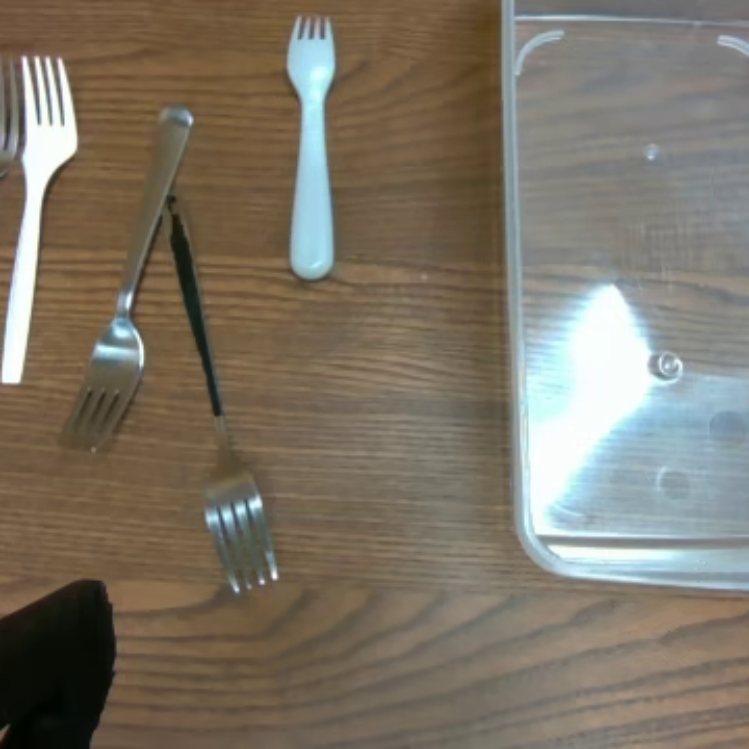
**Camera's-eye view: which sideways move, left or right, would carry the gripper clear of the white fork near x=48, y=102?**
Right.

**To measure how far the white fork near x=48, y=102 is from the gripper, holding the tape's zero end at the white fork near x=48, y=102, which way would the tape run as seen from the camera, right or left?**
Right.

